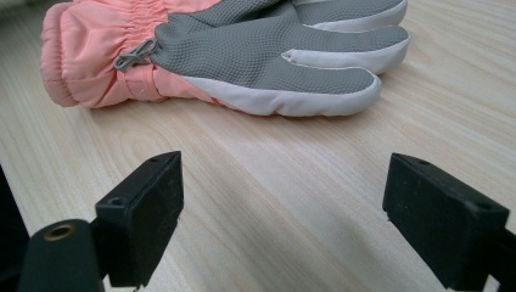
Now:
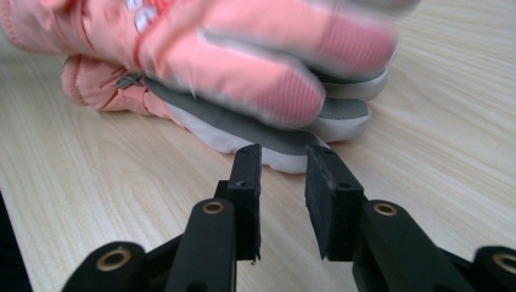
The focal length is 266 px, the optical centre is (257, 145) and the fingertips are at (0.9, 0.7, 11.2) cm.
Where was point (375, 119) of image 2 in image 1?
[394, 75]
